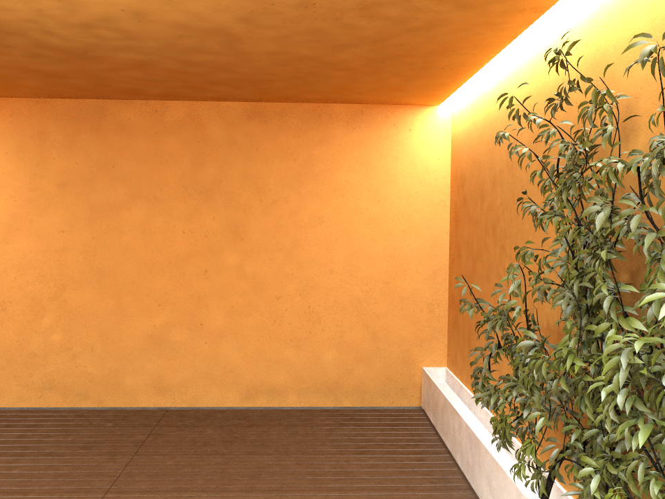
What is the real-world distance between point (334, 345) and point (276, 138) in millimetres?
2124

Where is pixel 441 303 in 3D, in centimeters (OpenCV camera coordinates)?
(109, 54, 619)

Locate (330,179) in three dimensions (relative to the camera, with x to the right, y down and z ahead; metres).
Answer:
(-0.02, -0.68, 6.09)

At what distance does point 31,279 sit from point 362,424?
3.47 m

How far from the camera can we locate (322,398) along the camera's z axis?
243 inches

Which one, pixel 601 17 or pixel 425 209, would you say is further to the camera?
pixel 425 209

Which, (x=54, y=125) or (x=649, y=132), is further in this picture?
(x=54, y=125)

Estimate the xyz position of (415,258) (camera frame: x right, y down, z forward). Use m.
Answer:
(0.82, 0.09, 6.16)

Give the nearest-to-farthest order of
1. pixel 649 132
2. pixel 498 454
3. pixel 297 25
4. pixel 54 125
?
1. pixel 649 132
2. pixel 297 25
3. pixel 498 454
4. pixel 54 125

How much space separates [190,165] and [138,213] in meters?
0.69

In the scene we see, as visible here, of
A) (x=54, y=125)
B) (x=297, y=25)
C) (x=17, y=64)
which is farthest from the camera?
(x=54, y=125)

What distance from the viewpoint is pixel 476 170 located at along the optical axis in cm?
519

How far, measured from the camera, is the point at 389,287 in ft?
20.2

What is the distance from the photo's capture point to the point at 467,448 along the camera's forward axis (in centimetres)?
445

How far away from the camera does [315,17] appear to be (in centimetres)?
352

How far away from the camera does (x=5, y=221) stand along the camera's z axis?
5.98m

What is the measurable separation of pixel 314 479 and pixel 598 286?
9.88ft

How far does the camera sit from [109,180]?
6.00 m

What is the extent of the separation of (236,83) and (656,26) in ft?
11.4

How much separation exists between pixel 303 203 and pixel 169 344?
1917mm

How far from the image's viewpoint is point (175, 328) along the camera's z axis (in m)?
6.09

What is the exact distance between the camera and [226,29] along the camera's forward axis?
375 centimetres
